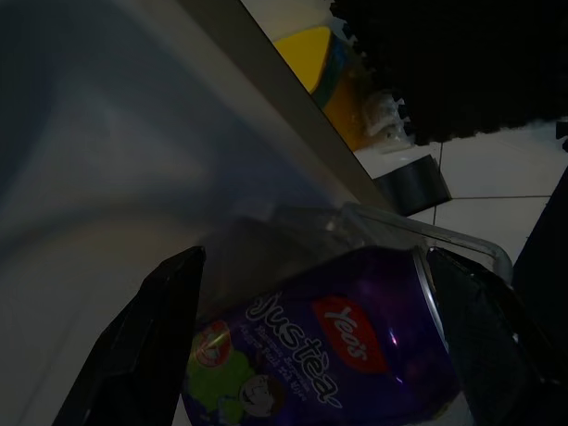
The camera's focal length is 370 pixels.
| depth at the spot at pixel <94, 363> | 7 cm |
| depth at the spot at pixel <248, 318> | 13 cm |
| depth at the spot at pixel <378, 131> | 95 cm |
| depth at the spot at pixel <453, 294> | 10 cm |
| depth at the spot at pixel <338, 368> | 12 cm |
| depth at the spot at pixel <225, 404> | 13 cm |
